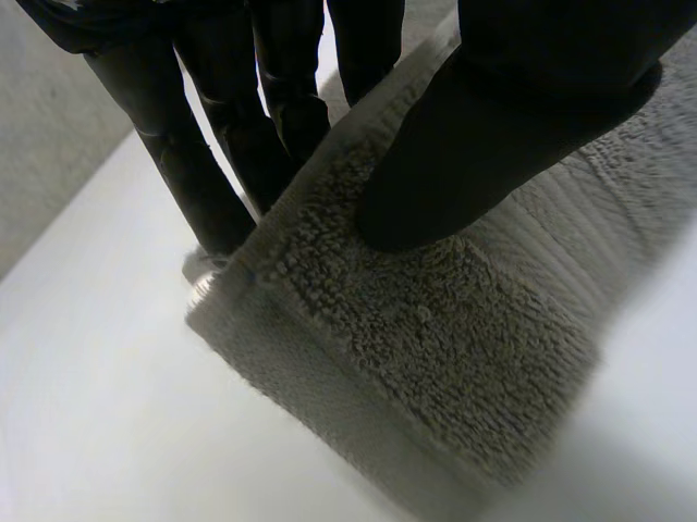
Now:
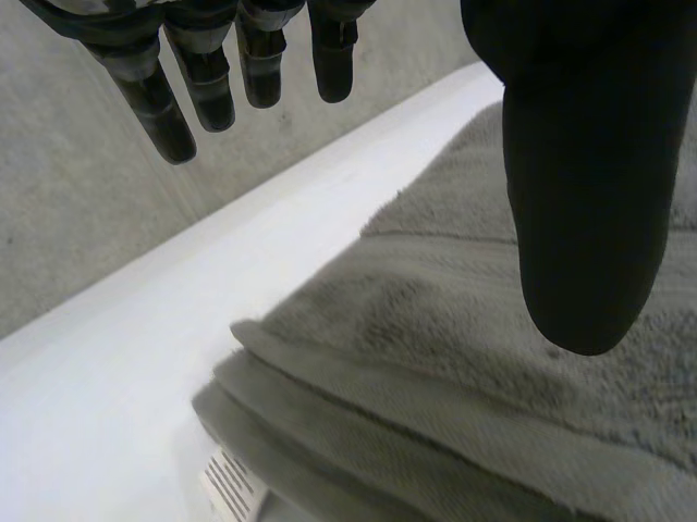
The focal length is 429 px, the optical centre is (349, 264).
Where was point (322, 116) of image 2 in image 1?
out of view
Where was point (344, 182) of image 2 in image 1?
out of view
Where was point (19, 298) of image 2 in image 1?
[82, 148]
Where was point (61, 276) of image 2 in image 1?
[108, 121]
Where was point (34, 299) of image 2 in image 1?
[94, 147]
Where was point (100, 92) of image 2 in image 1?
out of view
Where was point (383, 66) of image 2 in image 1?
out of view
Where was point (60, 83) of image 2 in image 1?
out of view
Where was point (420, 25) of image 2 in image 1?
out of view
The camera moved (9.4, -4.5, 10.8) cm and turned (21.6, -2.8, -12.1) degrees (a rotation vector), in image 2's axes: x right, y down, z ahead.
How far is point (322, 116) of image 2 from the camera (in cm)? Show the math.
In image 1: out of view, so can't triangulate
Estimated depth ≈ 74.3 cm
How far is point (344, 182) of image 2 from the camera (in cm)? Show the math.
In image 1: out of view, so can't triangulate
Estimated depth ≈ 52.0 cm
